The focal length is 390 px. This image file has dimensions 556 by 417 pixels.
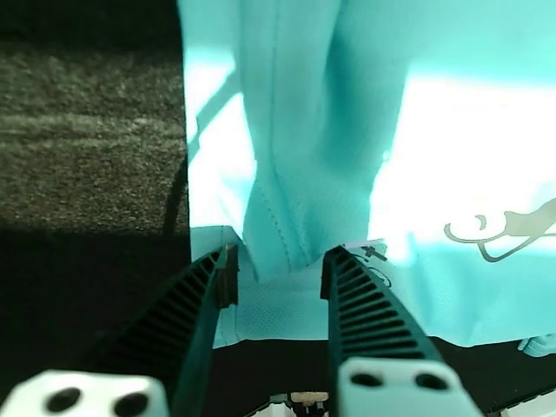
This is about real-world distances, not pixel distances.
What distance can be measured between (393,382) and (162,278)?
0.107 metres

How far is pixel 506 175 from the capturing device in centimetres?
12.6

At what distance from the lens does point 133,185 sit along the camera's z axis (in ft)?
0.421

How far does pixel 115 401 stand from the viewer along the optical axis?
0.228 feet

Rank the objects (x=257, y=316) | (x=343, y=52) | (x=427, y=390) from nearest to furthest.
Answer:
(x=427, y=390) < (x=343, y=52) < (x=257, y=316)

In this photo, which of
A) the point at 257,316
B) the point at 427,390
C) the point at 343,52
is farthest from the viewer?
the point at 257,316

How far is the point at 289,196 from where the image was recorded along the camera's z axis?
12.6 centimetres

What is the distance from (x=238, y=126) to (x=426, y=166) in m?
0.059

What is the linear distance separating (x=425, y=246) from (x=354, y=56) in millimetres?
73

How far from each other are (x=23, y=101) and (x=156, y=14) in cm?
4.4

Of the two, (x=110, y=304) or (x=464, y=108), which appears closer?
(x=464, y=108)

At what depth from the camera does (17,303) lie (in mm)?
160

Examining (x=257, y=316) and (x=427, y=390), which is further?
(x=257, y=316)

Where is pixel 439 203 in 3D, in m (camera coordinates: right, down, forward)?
(0.056, 0.000, 0.131)

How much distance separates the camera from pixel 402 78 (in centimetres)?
10.7

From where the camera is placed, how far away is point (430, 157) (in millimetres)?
122

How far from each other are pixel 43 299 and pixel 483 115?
17.2cm

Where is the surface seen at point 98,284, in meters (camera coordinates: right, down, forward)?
(-0.067, 0.032, 0.157)

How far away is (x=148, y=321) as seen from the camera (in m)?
0.094

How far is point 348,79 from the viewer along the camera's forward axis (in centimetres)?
10.8

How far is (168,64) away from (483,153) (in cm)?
9.6

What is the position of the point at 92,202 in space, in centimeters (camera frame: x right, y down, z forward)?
(-5.8, 0.0, 13.1)

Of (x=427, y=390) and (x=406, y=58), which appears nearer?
(x=427, y=390)
